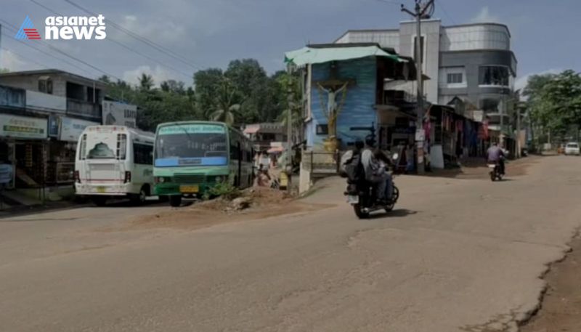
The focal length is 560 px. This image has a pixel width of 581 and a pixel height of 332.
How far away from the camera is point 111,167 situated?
65.9ft

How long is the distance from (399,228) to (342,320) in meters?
4.91

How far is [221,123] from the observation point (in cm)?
1908

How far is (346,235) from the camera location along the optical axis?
9016 millimetres

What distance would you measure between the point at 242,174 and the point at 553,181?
39.5 ft

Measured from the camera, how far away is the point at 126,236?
33.4 feet

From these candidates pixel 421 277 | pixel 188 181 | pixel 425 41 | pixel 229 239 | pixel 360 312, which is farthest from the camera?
pixel 425 41

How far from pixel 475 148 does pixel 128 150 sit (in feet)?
123

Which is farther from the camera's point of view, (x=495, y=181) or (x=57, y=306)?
(x=495, y=181)

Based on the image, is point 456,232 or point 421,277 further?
point 456,232

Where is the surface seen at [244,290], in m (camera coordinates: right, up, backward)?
(-0.47, -1.27, -5.75)

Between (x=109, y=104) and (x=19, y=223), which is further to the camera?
(x=109, y=104)

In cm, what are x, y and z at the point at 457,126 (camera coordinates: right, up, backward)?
(1267, 304, -4284)

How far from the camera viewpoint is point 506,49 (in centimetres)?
6656

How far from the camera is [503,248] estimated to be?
27.6ft

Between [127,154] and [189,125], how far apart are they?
2.89 metres

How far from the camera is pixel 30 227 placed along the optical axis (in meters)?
13.6

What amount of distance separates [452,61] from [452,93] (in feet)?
12.2

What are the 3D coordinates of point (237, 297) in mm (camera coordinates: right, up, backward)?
(-521, -1284, -5508)

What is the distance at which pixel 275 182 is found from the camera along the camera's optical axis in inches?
1157

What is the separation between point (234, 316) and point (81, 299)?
1589 mm

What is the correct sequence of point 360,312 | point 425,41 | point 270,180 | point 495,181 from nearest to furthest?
point 360,312 < point 495,181 < point 270,180 < point 425,41

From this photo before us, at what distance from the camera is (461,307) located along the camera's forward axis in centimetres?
551
